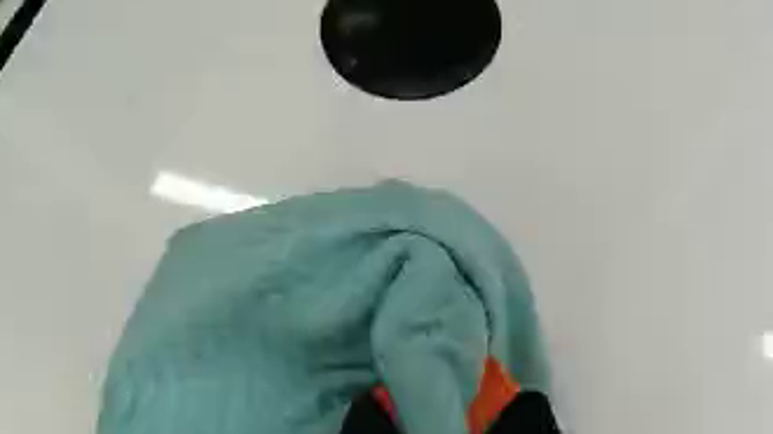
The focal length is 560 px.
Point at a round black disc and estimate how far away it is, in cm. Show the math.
Position in the image: (408, 24)
Opposite edges: (322, 29), (500, 29)
Size in pixels = 500 - 322 = 178 px
Actual size ≈ 8.8 cm
Depth = focal length * actual size / size in pixels = 560 * 8.8 / 178 = 27.7 cm
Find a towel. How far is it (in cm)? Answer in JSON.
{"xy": [293, 306], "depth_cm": 19.6}
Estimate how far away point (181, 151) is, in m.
0.26
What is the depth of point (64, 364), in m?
0.22
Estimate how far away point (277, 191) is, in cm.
24.8
